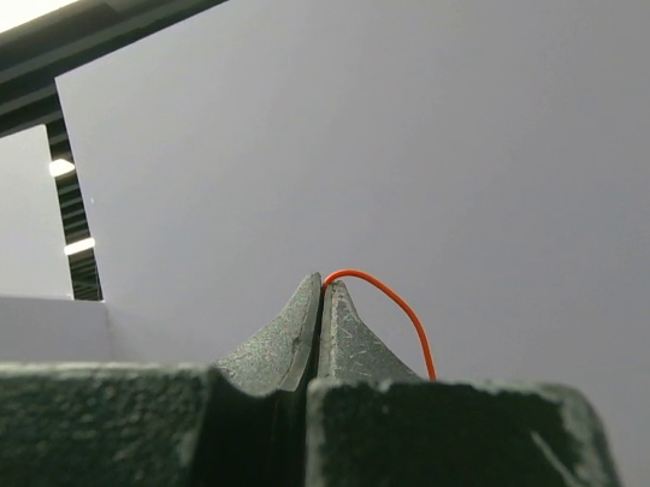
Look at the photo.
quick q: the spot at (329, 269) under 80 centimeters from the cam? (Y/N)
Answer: Y
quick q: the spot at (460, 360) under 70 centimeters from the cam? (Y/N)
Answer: Y
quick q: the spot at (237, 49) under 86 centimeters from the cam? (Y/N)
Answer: Y
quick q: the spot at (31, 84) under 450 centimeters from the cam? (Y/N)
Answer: Y
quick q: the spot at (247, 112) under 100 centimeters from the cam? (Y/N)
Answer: Y
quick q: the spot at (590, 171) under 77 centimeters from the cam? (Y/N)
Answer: Y
